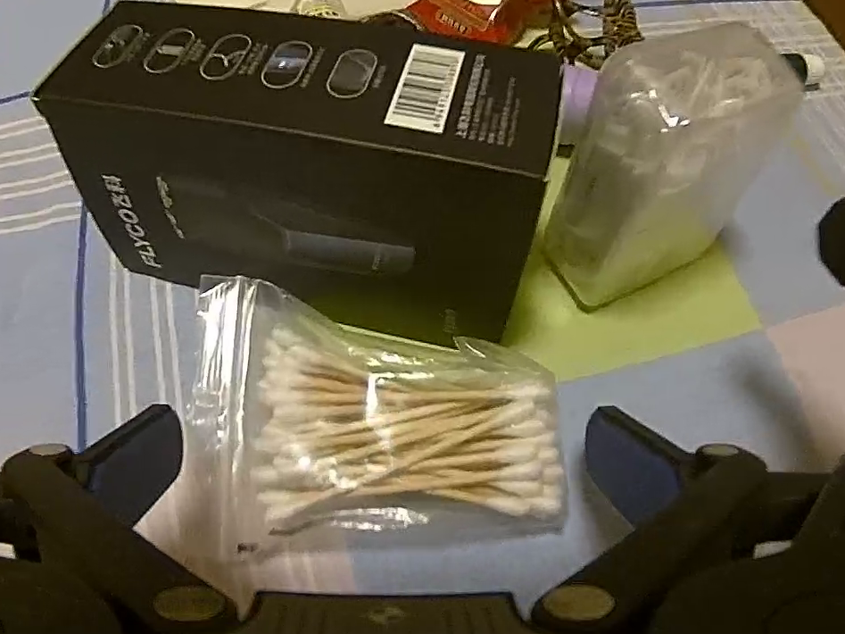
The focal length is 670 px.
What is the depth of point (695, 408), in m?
0.180
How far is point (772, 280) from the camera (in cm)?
20.4
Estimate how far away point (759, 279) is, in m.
0.204
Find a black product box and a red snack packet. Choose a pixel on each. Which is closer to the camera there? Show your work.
Black product box: pixel (365, 168), depth: about 13.8 cm
Red snack packet: pixel (489, 3), depth: about 25.4 cm
Compare the depths: 13.8 < 25.4
Closer to the camera: black product box
